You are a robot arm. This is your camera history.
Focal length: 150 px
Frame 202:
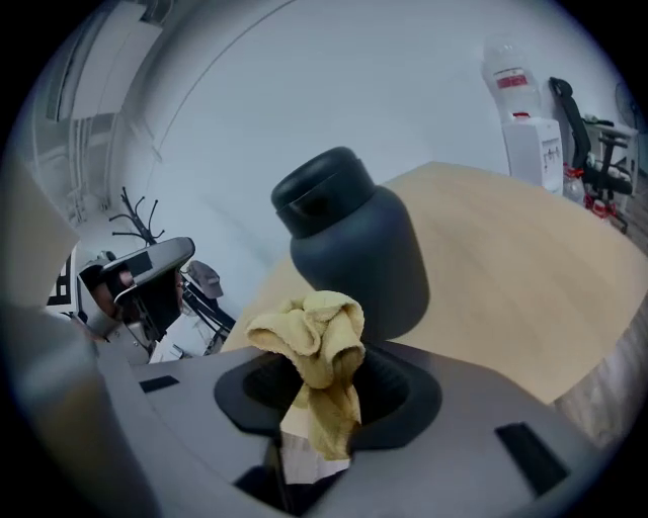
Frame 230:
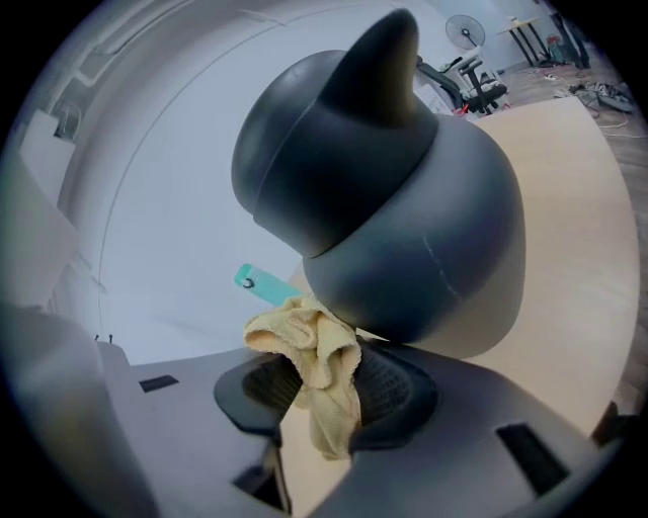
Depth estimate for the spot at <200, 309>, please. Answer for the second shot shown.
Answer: 86.8 cm
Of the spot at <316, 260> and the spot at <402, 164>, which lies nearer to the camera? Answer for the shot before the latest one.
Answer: the spot at <316, 260>
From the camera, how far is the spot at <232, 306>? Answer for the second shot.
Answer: 91.9 cm
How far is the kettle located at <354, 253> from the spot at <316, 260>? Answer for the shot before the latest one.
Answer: 3.2 cm
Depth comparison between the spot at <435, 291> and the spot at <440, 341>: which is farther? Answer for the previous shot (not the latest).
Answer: the spot at <435, 291>
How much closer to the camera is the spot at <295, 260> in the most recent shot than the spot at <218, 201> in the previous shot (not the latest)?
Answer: 16.2 cm
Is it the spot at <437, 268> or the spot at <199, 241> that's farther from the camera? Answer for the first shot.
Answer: the spot at <199, 241>
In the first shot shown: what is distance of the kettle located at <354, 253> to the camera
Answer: 11.5 cm
